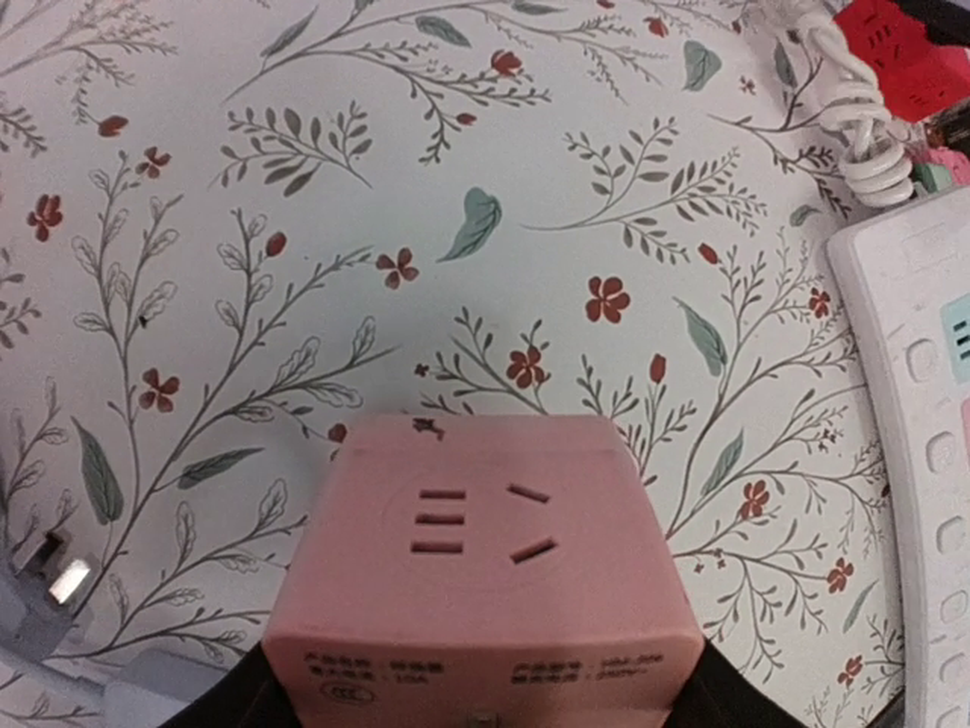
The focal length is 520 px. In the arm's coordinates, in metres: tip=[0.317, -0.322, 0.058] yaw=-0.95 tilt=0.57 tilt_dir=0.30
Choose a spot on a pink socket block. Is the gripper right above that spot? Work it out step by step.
Pink socket block: pixel (482, 580)
Spot straight below the gripper: (482, 624)
Gap right in the image ≈ -0.006 m
Gap up in the image ≈ 0.019 m
Image right, in the arm's axes = (cos(yaw), sin(yaw)) = (cos(-0.95), sin(-0.95)) = (0.582, -0.813)
Image up, in the arm's axes = (-sin(yaw), cos(yaw)) = (0.813, 0.582)
Move = gap right × image right + gap up × image up = -0.006 × (0.582, -0.813) + 0.019 × (0.813, 0.582) = (0.012, 0.016) m
Target = tip + move = (0.317, -0.322) + (0.012, 0.016) = (0.329, -0.306) m
Length of the move = √(0.012² + 0.016²) = 0.02000 m
Lined up (within 0.02 m)? 0.02000 ≥ 0.02, so no
